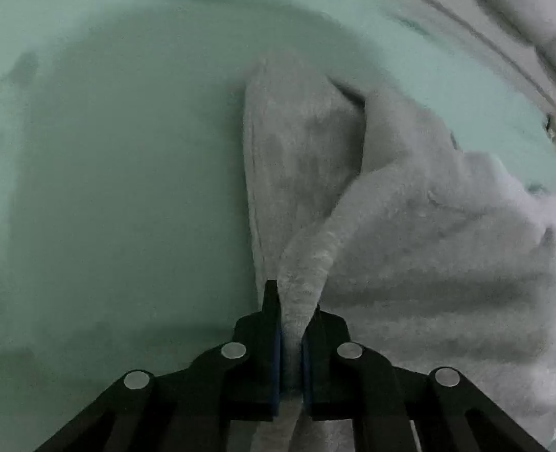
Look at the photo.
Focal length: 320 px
Input: Depth estimate for the green sheet @ (88, 158), please. In mm, please. Number only.
Output: 140
Input: So how far away from us is the grey garment @ (436, 250) in this picture in mm? Number only.
Output: 152
Input: Next: depth of point (37, 229) minus depth of point (165, 389). In mm, please. Number only.
Output: 52
Input: Not the pixel distance, the real one: how far is point (165, 389) from point (286, 226) in mm? Number only.
Output: 95
Input: camera to point (294, 202) distance pls
In mm, please. Number only.
Output: 152
